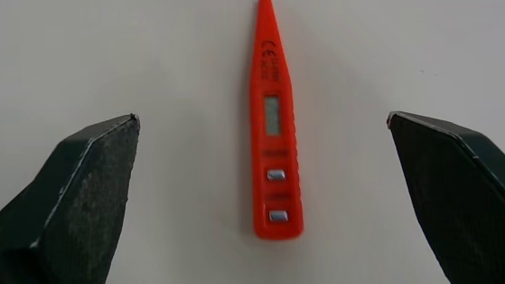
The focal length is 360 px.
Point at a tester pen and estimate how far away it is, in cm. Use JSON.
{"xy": [272, 127], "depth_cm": 13.5}
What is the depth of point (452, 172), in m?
0.071
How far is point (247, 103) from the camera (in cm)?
14.4
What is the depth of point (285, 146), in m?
0.133
